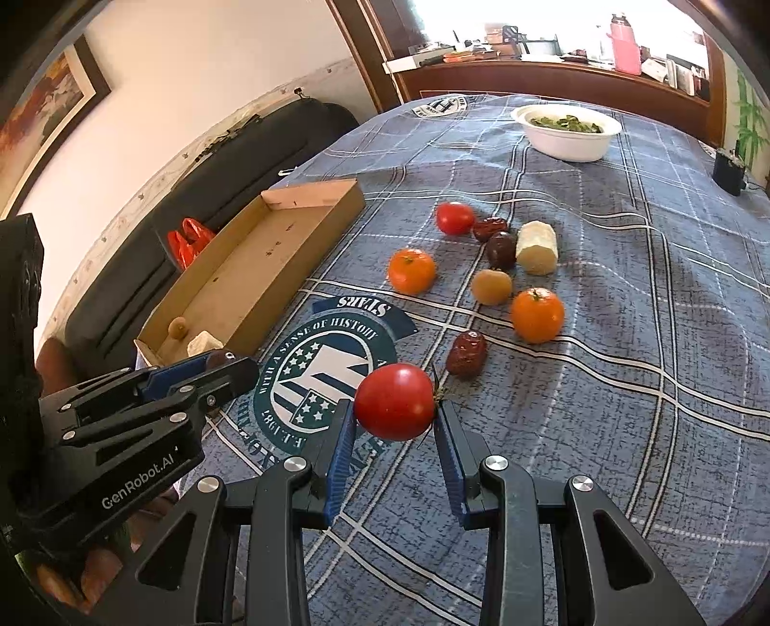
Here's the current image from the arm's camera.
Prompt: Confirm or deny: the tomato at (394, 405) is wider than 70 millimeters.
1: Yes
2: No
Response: 2

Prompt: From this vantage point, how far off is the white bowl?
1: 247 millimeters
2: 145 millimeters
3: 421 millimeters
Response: 1

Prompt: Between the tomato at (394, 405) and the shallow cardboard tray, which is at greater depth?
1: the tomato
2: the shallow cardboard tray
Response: 2

